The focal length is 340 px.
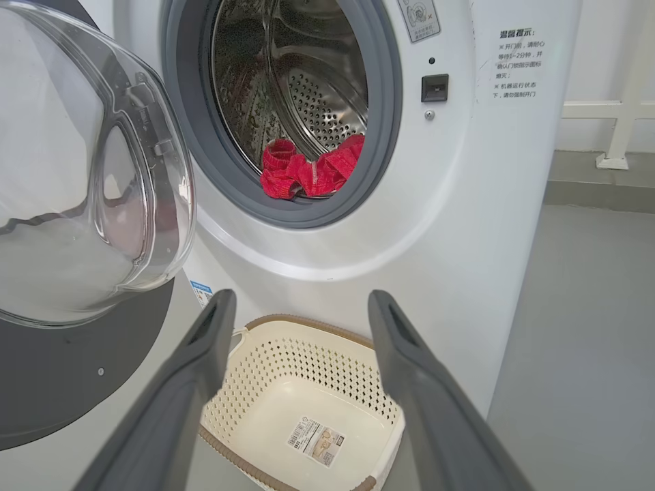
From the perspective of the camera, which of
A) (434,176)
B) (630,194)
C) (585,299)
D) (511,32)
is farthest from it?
(630,194)

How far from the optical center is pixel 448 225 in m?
0.35

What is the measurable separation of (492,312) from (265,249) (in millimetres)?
330

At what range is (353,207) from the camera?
424 mm

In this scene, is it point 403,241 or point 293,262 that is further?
point 293,262

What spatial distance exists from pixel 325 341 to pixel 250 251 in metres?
0.19

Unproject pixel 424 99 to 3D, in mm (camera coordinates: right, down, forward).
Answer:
(86, -131, 312)

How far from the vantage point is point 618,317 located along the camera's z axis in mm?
653

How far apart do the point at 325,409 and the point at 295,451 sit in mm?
81

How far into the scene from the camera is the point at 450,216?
346 millimetres

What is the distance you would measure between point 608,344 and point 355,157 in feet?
1.80

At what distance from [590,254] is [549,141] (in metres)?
0.68

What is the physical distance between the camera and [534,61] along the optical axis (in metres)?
0.25

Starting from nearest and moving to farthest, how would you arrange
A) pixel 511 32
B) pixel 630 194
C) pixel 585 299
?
pixel 511 32 < pixel 585 299 < pixel 630 194

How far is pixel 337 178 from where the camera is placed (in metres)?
0.49

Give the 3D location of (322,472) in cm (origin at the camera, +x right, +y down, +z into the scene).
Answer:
(-0.8, 32.3, 47.6)

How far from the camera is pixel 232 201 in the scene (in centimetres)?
52.6

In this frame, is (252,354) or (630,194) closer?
(252,354)

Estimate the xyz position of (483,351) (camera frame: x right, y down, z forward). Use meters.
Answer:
(0.184, 0.126, 0.421)

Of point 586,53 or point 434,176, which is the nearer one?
point 434,176

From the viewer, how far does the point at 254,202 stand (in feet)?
1.67

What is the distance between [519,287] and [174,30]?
1.612 feet

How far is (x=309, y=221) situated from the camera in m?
0.47
